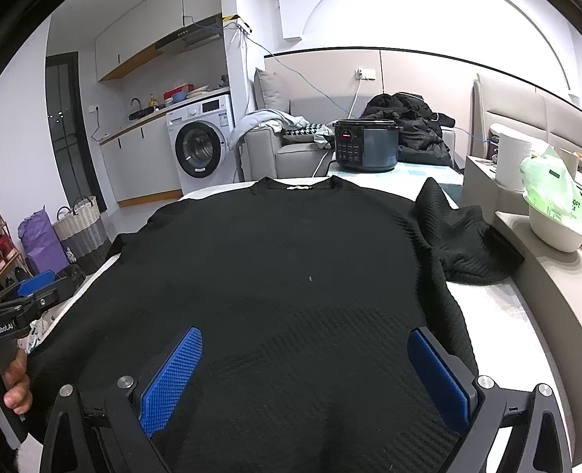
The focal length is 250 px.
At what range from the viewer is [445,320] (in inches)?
7.21

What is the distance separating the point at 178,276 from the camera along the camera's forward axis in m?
0.308

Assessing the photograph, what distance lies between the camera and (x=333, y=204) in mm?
450

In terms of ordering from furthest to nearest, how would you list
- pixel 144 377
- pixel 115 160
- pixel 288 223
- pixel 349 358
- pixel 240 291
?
1. pixel 115 160
2. pixel 288 223
3. pixel 240 291
4. pixel 349 358
5. pixel 144 377

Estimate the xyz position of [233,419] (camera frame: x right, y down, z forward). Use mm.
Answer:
(-45, 135, 144)

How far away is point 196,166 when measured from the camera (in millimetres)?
2120

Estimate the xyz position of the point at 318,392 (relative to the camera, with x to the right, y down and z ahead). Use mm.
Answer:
(20, 118, 161)

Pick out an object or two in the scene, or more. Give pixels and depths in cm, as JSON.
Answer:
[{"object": "collar", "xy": [299, 186], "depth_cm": 58.0}, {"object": "cooker", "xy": [363, 145], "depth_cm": 92.8}, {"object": "table", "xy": [491, 301], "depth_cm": 21.1}]

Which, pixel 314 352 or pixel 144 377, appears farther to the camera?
pixel 314 352

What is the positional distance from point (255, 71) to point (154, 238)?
1.969 m

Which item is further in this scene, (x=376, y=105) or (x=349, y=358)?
(x=376, y=105)

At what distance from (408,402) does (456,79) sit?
9.888 feet

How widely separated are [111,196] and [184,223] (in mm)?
3154

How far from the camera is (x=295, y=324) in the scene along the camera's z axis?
22.5 centimetres

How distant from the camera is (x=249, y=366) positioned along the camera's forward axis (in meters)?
0.187

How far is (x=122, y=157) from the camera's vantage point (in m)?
2.363

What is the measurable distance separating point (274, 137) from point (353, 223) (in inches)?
59.41

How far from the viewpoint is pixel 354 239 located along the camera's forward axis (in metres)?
0.345
